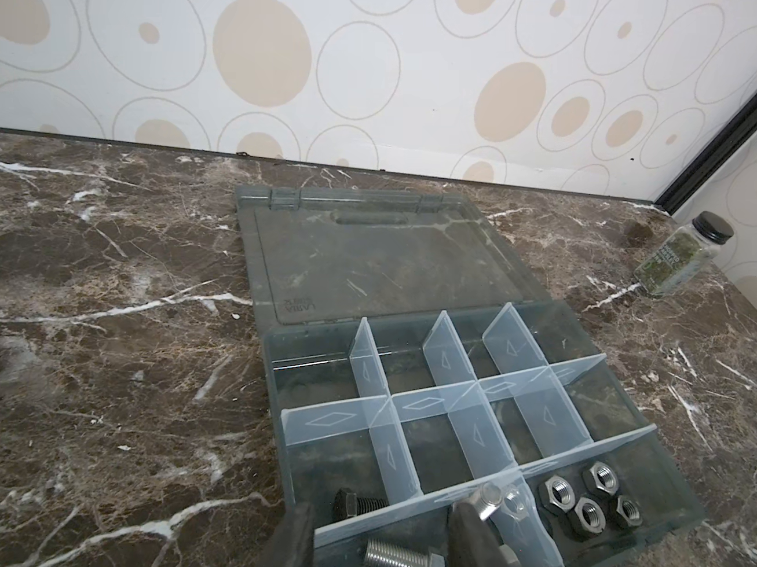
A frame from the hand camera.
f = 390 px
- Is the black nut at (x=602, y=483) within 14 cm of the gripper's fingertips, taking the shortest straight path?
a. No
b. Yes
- a. No
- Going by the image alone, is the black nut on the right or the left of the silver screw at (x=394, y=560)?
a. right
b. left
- a. right
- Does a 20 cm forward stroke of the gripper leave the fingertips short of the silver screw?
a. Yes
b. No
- b. No
